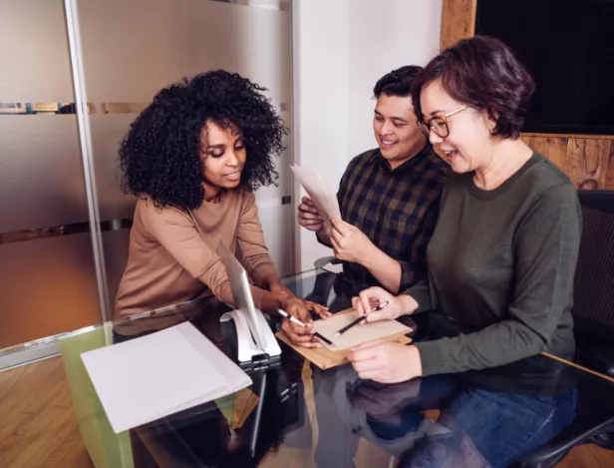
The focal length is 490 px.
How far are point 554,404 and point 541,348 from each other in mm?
125

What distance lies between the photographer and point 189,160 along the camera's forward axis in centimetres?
154

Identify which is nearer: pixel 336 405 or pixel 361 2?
pixel 336 405

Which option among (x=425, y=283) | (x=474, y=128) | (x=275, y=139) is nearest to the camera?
(x=474, y=128)

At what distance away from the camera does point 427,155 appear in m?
1.70

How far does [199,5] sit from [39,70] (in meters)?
0.87

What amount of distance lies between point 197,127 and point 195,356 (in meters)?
0.74

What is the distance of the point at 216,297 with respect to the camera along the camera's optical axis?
1439mm

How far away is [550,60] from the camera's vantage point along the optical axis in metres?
1.98

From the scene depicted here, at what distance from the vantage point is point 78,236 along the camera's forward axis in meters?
2.49

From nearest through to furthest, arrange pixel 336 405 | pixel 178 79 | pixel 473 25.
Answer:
pixel 336 405 → pixel 473 25 → pixel 178 79

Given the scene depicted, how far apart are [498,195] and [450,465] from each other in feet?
2.06

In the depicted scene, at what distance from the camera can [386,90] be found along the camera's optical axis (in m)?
1.65

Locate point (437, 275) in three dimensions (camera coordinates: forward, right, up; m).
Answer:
(1.30, 0.34, -0.11)

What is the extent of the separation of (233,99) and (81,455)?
1.31m

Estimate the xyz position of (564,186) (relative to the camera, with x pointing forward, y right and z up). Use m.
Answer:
(1.03, 0.54, 0.10)

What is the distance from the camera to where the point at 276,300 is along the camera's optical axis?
1.34 m

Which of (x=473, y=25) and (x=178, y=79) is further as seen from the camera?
(x=178, y=79)

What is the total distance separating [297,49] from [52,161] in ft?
4.89

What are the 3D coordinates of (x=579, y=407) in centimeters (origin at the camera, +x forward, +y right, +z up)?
(92, 51, -32)

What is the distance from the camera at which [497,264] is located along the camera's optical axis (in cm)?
112

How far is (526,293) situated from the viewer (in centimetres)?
101

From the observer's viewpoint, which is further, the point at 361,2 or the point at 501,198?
the point at 361,2
